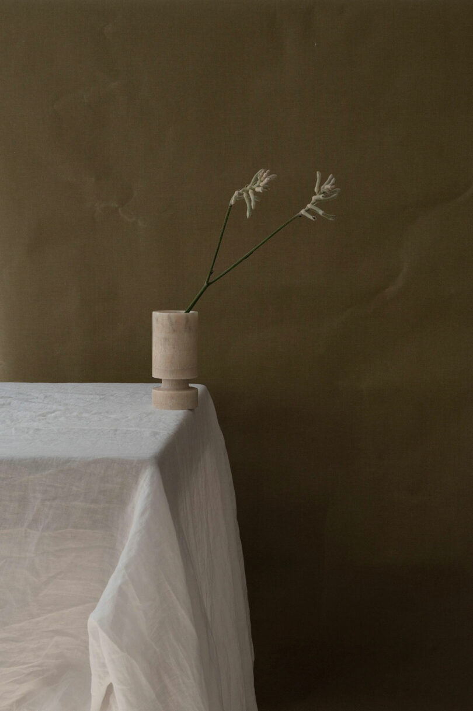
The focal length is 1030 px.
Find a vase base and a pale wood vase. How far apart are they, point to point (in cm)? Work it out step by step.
Vase base: at (175, 398), depth ≈ 172.8 cm
Pale wood vase: at (175, 359), depth ≈ 169.9 cm
Gap across the image ≈ 6.6 cm
Depth gap = 172.8 - 169.9 = 2.9 cm
Distance = sqrt(gap across the image^2 + depth gap^2) = sqrt(6.6^2 + 2.9^2) = 7.2 cm
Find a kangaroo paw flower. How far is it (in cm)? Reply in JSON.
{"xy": [320, 197], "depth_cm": 167.7}
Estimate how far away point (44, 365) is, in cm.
226.8
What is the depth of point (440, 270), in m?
2.216
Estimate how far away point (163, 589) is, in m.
1.406
